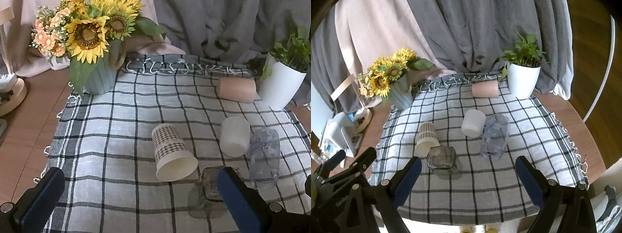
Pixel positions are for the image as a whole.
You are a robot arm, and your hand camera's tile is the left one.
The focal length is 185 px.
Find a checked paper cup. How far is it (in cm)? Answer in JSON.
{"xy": [171, 152], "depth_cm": 29.2}
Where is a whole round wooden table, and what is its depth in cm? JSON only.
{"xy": [1, 158], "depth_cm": 34.4}
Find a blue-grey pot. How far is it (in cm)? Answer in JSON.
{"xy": [101, 76], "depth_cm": 46.2}
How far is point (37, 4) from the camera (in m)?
0.42
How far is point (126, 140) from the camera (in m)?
0.39
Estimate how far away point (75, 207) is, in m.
0.28
